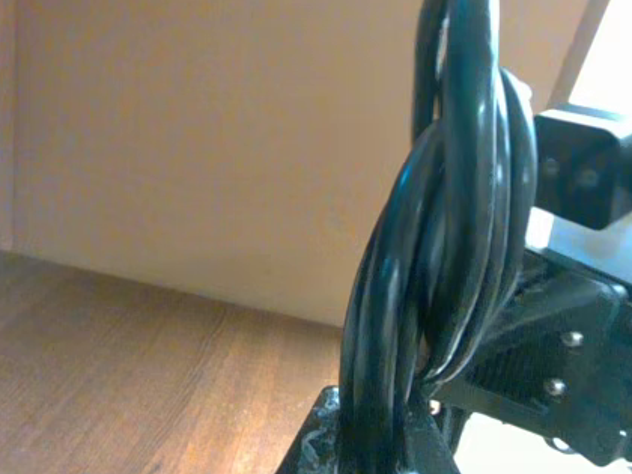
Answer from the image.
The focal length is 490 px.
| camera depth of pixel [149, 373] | 697 mm. |
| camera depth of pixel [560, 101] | 738 mm. |
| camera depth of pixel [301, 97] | 780 mm. |
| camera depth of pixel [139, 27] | 776 mm. |
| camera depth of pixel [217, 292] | 911 mm. |
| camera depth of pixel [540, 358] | 177 mm. |
